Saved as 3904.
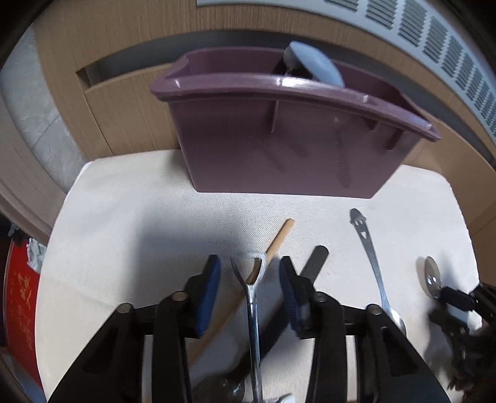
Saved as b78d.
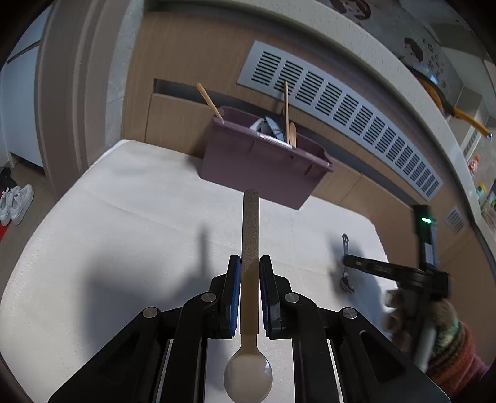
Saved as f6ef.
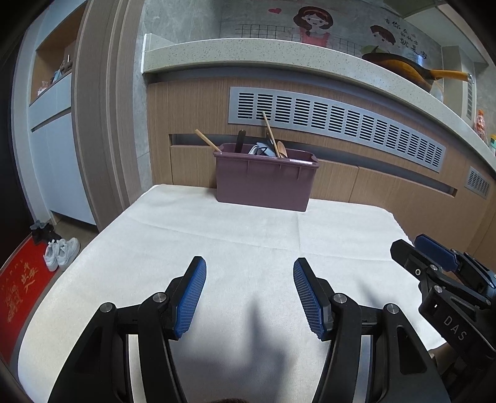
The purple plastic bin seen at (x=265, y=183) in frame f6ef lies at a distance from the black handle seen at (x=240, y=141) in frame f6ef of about 10.7 centimeters.
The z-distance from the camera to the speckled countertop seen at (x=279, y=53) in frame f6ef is 26.0 centimeters.
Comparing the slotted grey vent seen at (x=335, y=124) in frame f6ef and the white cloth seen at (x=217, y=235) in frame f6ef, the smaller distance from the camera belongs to the white cloth.
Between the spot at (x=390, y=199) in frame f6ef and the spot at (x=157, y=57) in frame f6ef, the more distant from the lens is the spot at (x=390, y=199) in frame f6ef.
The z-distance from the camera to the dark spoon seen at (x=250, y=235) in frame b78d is 13.1 centimeters.
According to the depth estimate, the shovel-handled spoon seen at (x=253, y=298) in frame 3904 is 12.0 centimeters from the camera.
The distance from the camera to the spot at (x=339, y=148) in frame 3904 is 11.3 centimeters.
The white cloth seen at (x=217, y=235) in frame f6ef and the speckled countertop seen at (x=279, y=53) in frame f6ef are 34.3 centimeters apart.
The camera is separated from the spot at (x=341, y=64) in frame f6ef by 24.9 centimeters.
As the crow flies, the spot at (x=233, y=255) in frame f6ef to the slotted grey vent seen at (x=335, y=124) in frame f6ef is 31.8 centimeters.
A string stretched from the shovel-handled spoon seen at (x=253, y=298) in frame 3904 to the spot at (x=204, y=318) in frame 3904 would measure 5.4 centimeters.
